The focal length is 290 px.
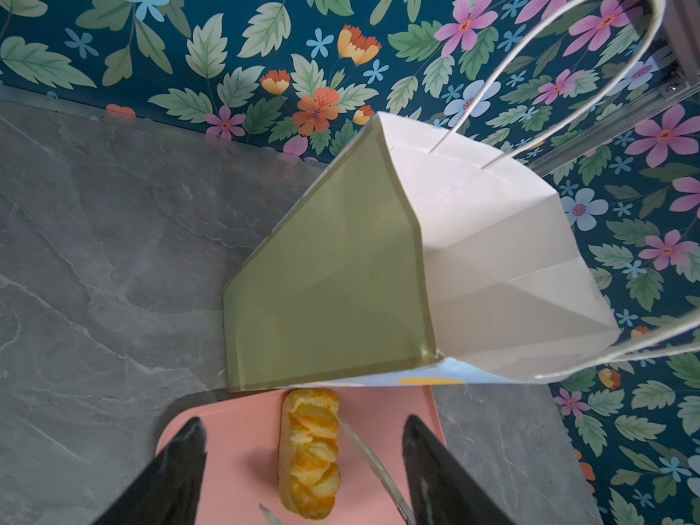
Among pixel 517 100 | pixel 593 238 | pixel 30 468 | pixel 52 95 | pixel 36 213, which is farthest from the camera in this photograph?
pixel 593 238

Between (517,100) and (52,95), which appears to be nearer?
(52,95)

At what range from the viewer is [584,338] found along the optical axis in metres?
0.247

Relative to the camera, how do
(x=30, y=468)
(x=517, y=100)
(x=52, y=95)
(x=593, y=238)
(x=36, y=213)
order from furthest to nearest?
1. (x=593, y=238)
2. (x=517, y=100)
3. (x=52, y=95)
4. (x=36, y=213)
5. (x=30, y=468)

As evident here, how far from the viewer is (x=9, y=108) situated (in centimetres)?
25.4

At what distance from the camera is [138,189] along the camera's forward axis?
0.309 m

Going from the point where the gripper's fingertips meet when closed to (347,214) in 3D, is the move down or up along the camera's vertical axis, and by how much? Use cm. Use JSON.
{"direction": "up", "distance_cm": 7.5}

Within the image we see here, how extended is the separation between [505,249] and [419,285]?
8.00 inches

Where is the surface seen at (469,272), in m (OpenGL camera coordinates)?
(0.117, -0.010, -0.316)

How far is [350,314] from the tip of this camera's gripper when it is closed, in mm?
66

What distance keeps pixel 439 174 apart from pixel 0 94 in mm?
456

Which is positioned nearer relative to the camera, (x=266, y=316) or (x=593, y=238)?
(x=266, y=316)

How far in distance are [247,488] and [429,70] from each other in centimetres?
54.5

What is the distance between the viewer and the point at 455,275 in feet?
1.073

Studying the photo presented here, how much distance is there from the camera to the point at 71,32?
257mm

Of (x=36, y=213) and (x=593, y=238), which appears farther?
(x=593, y=238)

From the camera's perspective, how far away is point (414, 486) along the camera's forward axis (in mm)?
91

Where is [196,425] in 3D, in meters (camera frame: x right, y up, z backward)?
(-0.066, -0.066, -0.117)

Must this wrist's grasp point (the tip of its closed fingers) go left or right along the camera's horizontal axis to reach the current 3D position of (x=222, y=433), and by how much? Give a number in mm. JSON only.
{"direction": "left", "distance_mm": 114}

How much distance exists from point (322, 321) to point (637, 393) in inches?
31.77

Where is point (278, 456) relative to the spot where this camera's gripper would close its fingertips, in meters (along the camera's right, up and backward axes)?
(-0.063, -0.145, -0.214)

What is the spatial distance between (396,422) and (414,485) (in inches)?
14.35

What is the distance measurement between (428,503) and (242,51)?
41.6cm

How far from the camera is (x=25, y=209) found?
23.7cm

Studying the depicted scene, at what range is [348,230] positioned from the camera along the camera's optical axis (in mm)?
155

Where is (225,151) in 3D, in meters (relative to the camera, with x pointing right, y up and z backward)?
(-0.182, 0.151, -0.404)

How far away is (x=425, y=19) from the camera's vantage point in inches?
14.92
